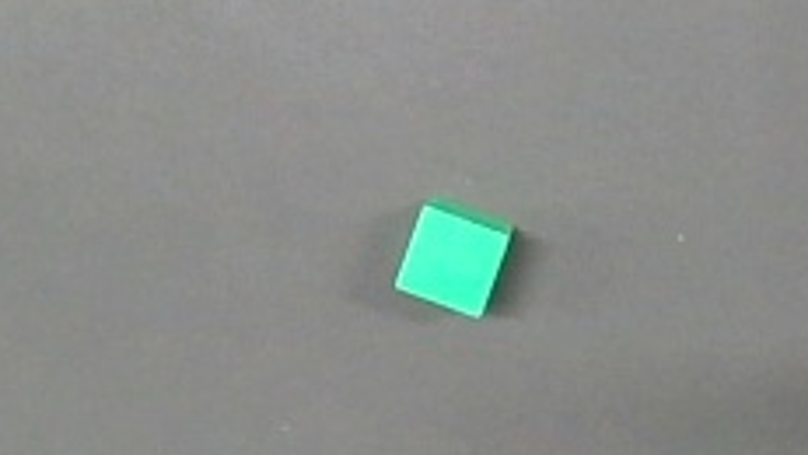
I'm wondering whether the green cube is less wide than 9 cm.
1. No
2. Yes
Answer: 2.
